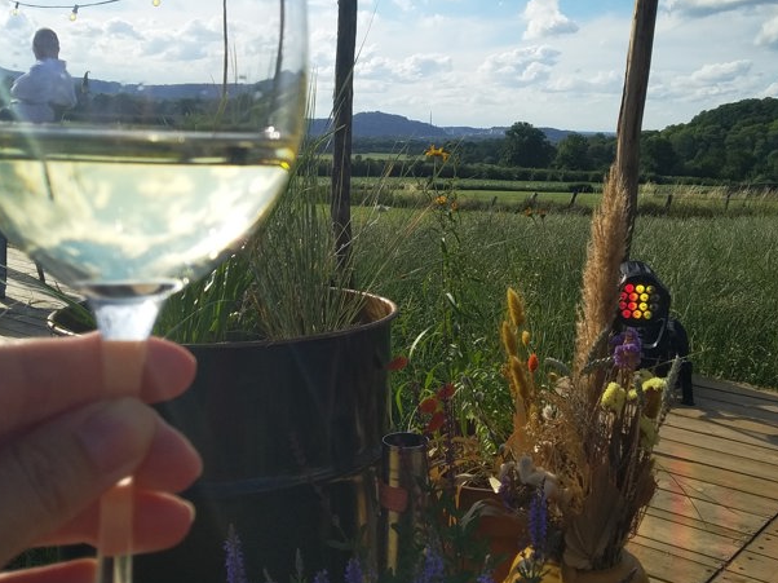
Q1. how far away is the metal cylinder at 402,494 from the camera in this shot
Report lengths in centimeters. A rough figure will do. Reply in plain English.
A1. Somewhere near 184 cm.

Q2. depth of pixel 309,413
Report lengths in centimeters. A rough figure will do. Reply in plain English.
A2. Roughly 170 cm.

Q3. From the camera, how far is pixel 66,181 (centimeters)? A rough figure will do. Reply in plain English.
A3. I'd estimate 106 cm.

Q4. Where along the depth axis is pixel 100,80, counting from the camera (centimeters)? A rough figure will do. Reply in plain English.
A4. Around 106 cm.

